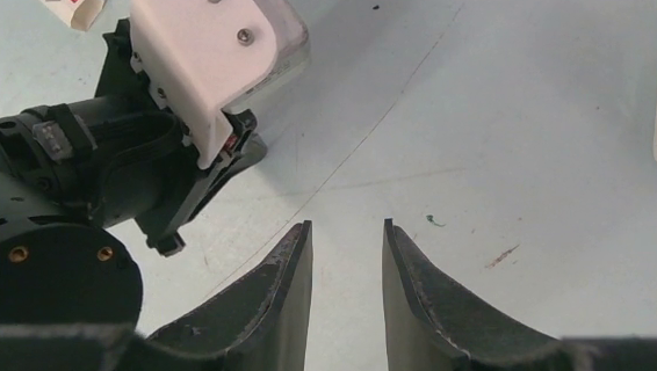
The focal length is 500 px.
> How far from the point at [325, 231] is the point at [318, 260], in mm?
I get 20 mm.
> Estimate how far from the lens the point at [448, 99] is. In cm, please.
Roughly 31 cm from the viewpoint.
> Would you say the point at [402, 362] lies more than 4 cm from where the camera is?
Yes.
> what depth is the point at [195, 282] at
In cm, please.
Maybe 36 cm.
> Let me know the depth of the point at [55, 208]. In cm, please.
Its depth is about 14 cm.
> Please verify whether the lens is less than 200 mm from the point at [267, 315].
Yes.
